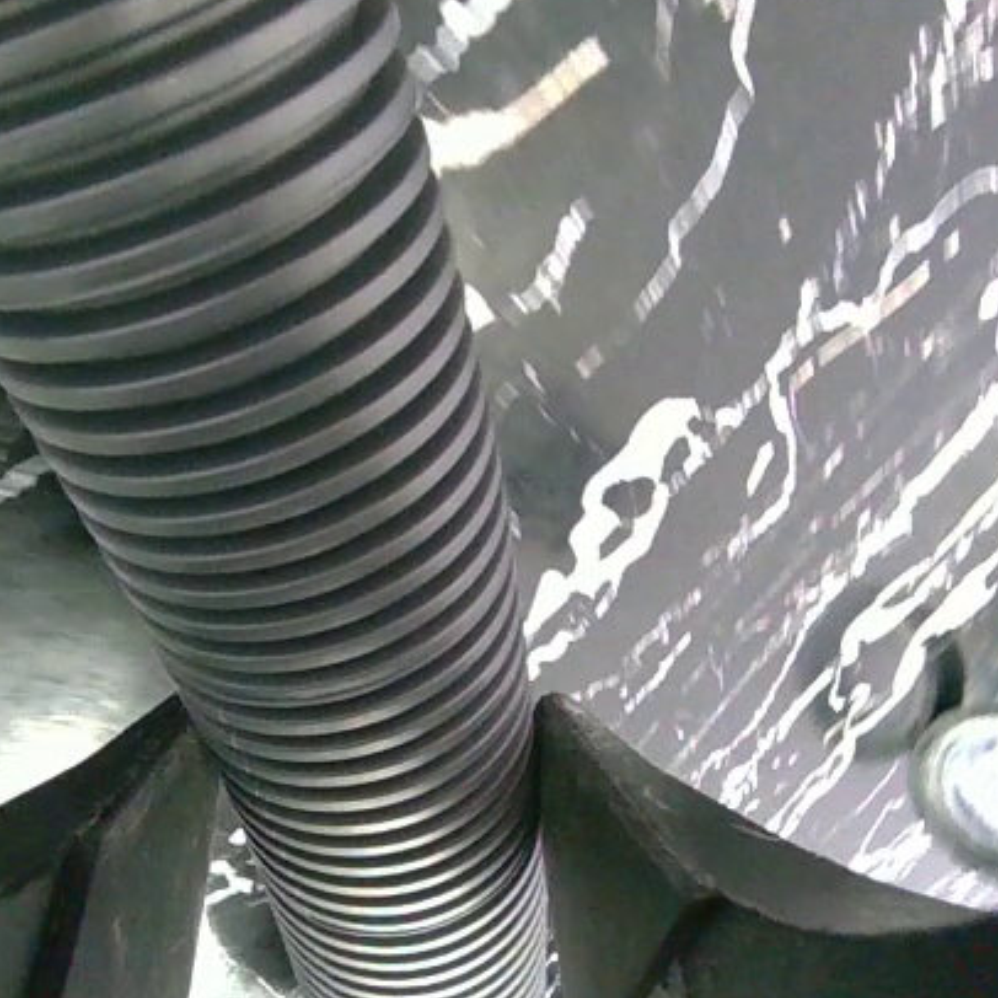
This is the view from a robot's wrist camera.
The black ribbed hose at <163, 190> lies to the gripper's left.
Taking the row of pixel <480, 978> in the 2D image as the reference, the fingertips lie above it.
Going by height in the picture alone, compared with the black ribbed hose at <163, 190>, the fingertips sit lower.
